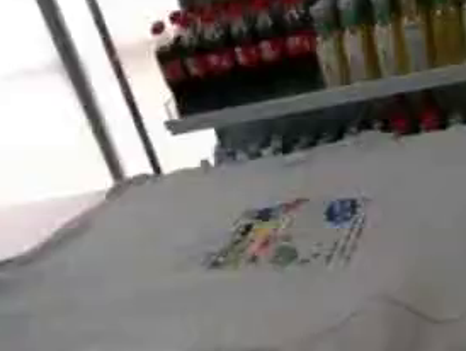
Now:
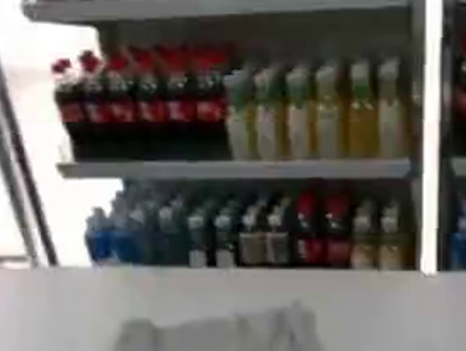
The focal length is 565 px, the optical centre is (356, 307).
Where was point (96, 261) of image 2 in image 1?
hidden
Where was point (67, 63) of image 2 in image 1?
[162, 25]
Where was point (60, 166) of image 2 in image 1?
[167, 123]
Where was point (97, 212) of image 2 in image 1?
[204, 163]
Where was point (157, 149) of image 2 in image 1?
[253, 91]
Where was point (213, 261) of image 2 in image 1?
hidden
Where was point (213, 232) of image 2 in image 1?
hidden
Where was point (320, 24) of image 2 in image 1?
out of view
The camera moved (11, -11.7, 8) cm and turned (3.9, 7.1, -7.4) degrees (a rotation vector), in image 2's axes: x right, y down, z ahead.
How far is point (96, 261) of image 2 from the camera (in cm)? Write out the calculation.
In image 1: hidden, so can't triangulate
Depth ~ 151.6 cm
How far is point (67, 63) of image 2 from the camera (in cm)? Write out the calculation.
In image 1: (162, 25)
Lens distortion: small
With the camera's turn undone = (162, 25) rotated by (-3.9, -7.1, 7.4) degrees = (125, 32)
Disparity in x = 125 - 67 = 58 px
Pixels from centre = 125 - 356 = -231 px
Depth = (focal length * move right - pixels from centre * move ahead) / disparity = (565 * 11 - (-231) * 8) / 58 = (6215 - (-1848)) / 58 = 8063 / 58 = 139.0 cm
